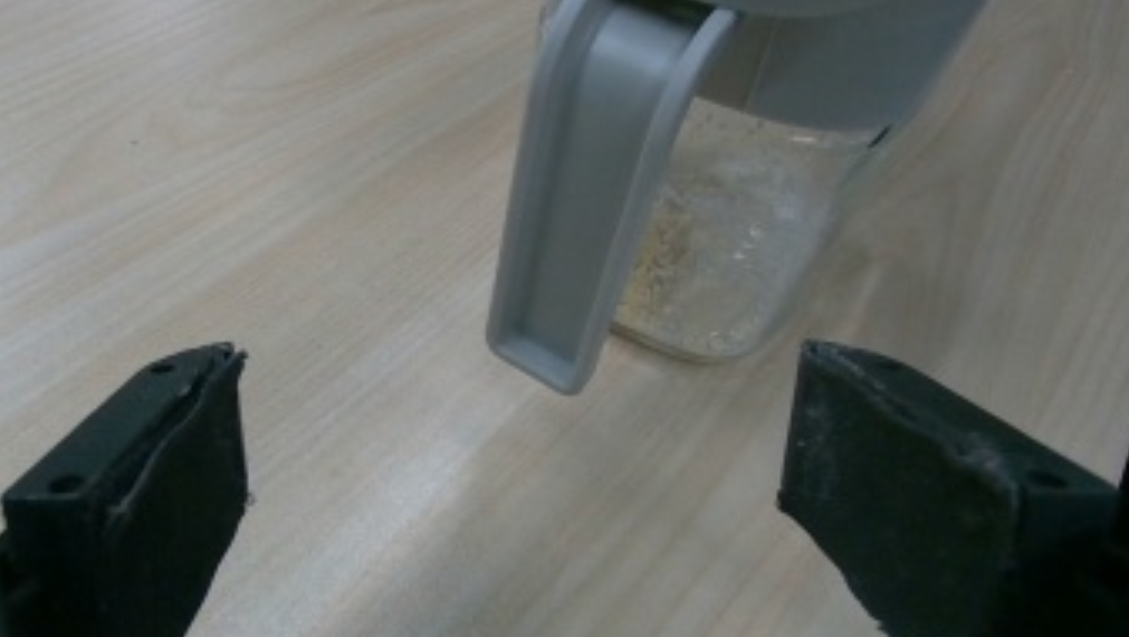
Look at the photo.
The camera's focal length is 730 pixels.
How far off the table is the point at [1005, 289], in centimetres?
~0.0 centimetres
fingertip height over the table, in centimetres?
~4.6 centimetres
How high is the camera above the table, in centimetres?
~13.8 centimetres
